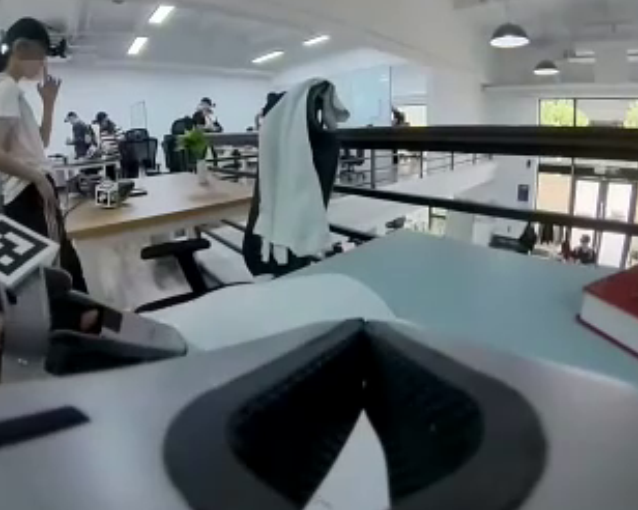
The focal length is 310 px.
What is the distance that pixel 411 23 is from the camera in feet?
12.206

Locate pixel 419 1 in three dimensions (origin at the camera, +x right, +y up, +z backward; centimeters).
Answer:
(147.6, 391.9, -366.0)

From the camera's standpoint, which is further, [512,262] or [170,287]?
[170,287]

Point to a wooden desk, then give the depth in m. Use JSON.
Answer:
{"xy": [150, 197], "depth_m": 1.341}

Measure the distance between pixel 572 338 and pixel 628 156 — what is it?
494 mm

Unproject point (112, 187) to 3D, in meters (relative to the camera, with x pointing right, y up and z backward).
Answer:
(-0.833, 0.227, -1.166)

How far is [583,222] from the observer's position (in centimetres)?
61.0

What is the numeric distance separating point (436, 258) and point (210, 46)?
617.1 centimetres

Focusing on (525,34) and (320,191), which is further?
(525,34)

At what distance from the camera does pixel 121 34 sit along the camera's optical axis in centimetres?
422.8

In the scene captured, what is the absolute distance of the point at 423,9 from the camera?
12.327 ft

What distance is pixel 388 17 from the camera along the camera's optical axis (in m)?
3.464

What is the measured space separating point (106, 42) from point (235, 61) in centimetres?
234.9

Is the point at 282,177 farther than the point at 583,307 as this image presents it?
Yes

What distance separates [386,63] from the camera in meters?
4.507

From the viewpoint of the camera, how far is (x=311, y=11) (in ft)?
9.406

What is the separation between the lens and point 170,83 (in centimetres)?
500.0

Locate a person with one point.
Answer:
[13,142]

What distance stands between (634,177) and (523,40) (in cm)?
388.1
